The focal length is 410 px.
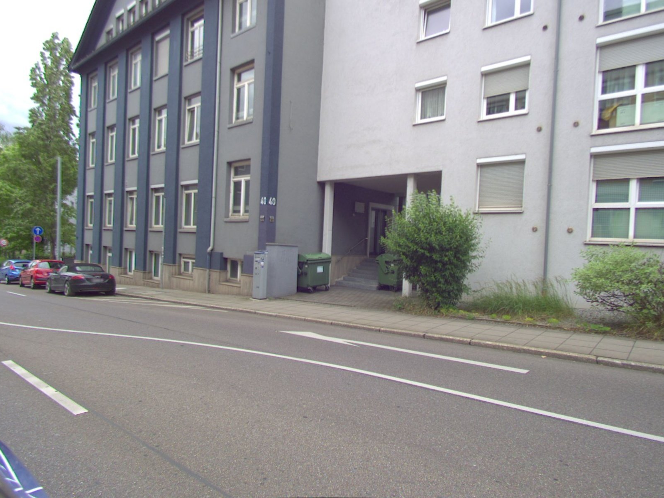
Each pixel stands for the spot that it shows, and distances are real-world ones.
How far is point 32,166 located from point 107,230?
18.5 metres

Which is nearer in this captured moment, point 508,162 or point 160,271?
point 508,162

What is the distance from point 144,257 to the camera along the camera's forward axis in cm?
2127

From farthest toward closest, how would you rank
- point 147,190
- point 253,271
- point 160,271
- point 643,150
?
point 147,190 → point 160,271 → point 253,271 → point 643,150

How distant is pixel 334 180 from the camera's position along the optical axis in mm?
16356

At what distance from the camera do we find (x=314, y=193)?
16963 millimetres

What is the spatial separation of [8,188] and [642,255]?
49.0 m

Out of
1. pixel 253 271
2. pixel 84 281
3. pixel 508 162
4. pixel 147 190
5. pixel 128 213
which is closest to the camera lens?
pixel 508 162

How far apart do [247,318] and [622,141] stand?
10.4 metres

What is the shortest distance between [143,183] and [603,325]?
20477 mm

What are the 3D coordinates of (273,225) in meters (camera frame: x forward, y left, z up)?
(15.19, 2.15, 0.84)

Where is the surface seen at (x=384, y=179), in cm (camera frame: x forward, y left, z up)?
(1566, -197, 258)

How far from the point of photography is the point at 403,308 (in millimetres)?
11632

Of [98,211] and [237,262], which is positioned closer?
[237,262]

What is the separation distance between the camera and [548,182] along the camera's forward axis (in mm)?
11352

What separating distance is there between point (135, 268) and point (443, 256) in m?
17.5

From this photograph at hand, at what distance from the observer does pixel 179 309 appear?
1296 cm

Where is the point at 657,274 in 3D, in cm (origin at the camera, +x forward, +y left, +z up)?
(786, -614, -47)

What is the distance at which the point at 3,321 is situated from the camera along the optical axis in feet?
31.6

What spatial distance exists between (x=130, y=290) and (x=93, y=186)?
33.8 feet

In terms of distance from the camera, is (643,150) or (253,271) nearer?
(643,150)

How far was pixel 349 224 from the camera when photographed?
18.8 metres

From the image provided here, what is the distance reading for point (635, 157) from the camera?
10229 mm
